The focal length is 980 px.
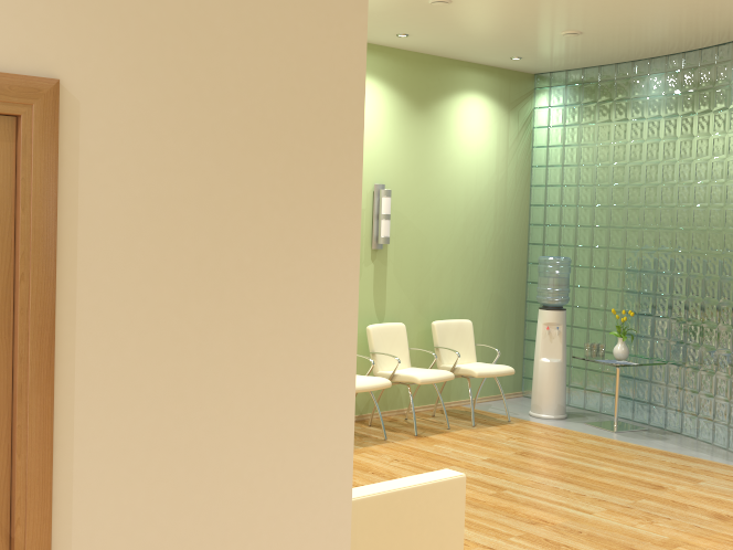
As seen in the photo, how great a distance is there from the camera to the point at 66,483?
8.04 feet

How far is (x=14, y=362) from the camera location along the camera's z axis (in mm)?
2337

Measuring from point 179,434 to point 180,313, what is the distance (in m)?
0.34

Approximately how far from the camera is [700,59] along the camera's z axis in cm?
859

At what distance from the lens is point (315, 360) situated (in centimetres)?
300

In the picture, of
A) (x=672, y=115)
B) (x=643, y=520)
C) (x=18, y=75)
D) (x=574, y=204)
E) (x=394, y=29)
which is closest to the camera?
(x=18, y=75)

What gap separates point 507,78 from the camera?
32.5 feet

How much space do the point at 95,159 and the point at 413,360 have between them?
275 inches

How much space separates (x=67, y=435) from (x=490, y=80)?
25.9 ft

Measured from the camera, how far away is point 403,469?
7.13 meters

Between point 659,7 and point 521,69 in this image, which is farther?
point 521,69

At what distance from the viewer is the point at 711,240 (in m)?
8.46

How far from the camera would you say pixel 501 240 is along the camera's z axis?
10010mm

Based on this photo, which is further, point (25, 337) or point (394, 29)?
point (394, 29)

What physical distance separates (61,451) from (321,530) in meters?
0.95

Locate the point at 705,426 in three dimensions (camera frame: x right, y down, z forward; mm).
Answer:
(2867, 1285, 8500)

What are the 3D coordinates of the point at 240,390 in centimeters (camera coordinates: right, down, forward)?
(-36, 33, 281)

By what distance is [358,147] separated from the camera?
3062 millimetres

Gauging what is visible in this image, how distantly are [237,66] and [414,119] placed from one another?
6425mm

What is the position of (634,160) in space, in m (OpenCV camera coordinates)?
(2.48, -1.06, 9.26)

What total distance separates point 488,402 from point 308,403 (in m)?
7.17

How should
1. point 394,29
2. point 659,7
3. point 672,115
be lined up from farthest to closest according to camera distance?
point 672,115, point 394,29, point 659,7
